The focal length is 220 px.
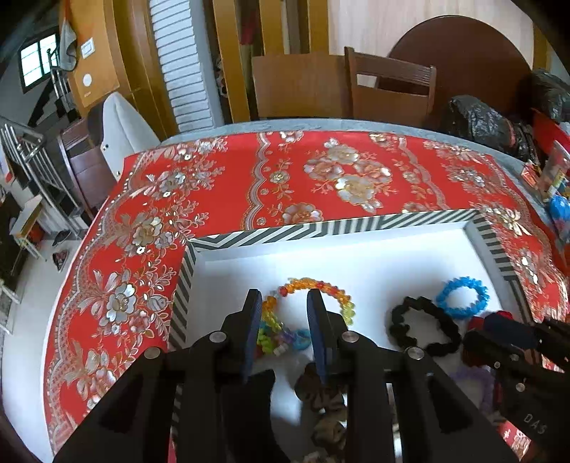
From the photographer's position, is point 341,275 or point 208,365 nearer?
point 208,365

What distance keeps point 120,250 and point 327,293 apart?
0.863ft

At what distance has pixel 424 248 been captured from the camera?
0.203 metres

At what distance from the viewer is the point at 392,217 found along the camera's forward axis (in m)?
0.190

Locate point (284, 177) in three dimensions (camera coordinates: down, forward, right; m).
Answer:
(-0.085, 0.292, -0.002)

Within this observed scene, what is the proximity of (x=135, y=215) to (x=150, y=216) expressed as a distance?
35mm

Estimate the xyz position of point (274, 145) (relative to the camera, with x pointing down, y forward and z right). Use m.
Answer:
(-0.161, 0.350, -0.019)

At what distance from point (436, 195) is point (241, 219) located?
10.82 inches

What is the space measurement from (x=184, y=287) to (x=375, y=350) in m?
0.149

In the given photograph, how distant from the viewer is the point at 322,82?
2.134 feet

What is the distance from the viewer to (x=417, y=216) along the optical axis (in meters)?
0.191

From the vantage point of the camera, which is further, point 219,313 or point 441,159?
point 441,159

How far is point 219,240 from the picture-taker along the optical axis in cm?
18.9

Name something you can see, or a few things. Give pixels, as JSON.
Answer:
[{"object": "rainbow bracelet", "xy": [321, 289]}]

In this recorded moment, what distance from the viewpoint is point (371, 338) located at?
154 mm

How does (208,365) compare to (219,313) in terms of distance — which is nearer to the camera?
(208,365)

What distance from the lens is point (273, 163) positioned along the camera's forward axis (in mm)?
316

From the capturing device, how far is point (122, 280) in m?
0.204
